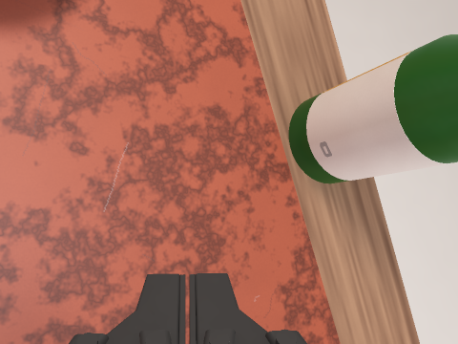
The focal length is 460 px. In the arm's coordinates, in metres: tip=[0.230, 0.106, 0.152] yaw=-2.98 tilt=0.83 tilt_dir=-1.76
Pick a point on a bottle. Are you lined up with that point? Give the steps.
Bottle: pixel (409, 112)
Going straight down, the gripper lands at: (129, 273)
Offset right in the picture ~ 0.080 m
Offset up in the picture ~ 0.058 m
Picture right, in the arm's axes = (cos(yaw), sin(yaw)) = (cos(-2.98), sin(-2.98)) = (-0.987, -0.161)
Picture up, in the arm's axes = (-sin(yaw), cos(yaw)) = (0.161, -0.987)
Move = offset right * picture right + offset up * picture up = 0.080 * (-0.987, -0.161) + 0.058 * (0.161, -0.987) = (-0.070, -0.070) m
New position = tip + move = (0.230, 0.106) + (-0.070, -0.070) = (0.160, 0.036) m
Distance to move = sqrt((-0.070)**2 + (-0.070)**2) = 0.099 m
Lined up (within 0.02 m)? 0.099 >= 0.02, so no
